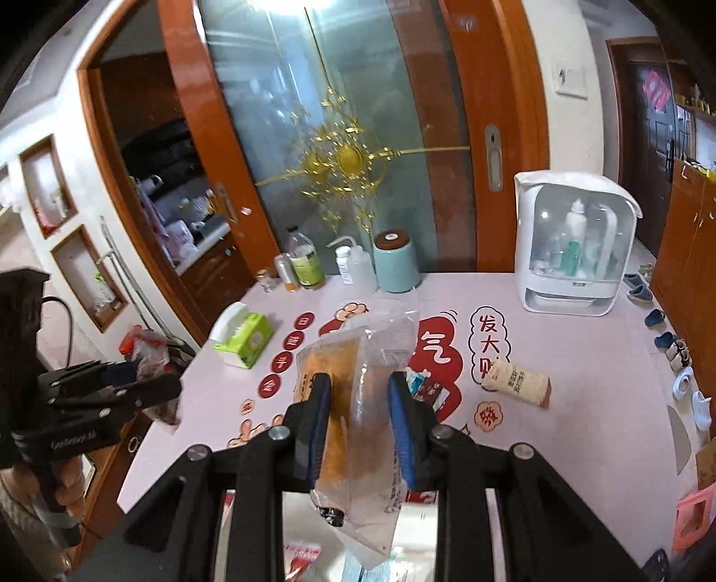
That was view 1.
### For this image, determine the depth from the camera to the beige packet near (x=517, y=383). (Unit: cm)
40.4 centimetres.

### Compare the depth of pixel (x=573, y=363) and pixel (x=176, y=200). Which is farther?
Pixel (x=176, y=200).

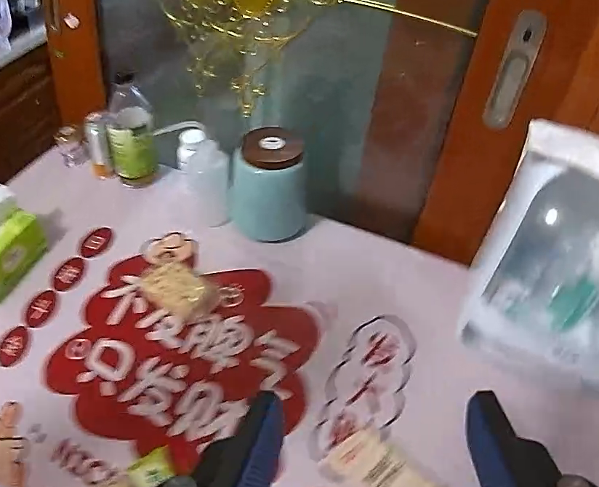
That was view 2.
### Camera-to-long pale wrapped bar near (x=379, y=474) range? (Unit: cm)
40.1 centimetres.

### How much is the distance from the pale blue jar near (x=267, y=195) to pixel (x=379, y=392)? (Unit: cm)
28.8 centimetres.

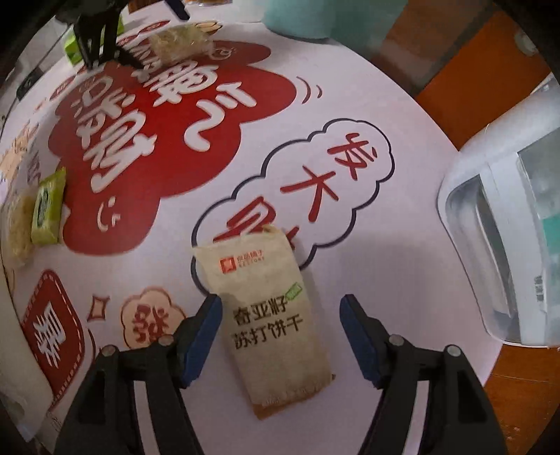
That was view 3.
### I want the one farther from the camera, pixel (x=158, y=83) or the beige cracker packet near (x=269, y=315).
Pixel (x=158, y=83).

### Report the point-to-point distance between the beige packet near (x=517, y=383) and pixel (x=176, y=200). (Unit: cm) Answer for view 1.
226.4 centimetres.

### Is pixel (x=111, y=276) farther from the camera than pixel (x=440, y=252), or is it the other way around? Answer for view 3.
Pixel (x=440, y=252).

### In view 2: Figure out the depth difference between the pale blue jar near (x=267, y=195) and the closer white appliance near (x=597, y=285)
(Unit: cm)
20.0 centimetres.

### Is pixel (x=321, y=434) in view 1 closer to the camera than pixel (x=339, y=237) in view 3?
Yes.

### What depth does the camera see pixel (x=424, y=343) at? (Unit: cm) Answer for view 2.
53.2 centimetres.

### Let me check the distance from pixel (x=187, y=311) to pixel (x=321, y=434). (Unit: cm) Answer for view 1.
152.3 centimetres.

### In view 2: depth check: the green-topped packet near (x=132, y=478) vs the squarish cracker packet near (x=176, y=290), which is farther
The squarish cracker packet.

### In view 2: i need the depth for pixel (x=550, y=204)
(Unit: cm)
35.7 centimetres.

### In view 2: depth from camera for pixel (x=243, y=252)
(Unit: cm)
62.7 centimetres.

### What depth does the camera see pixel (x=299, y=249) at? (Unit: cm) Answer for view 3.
14.9 centimetres.

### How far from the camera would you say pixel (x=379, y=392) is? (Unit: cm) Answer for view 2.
48.3 centimetres.

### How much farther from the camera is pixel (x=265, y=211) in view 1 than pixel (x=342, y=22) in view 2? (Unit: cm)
24.5 centimetres.

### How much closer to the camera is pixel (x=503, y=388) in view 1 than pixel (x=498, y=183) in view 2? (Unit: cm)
13.6 centimetres.

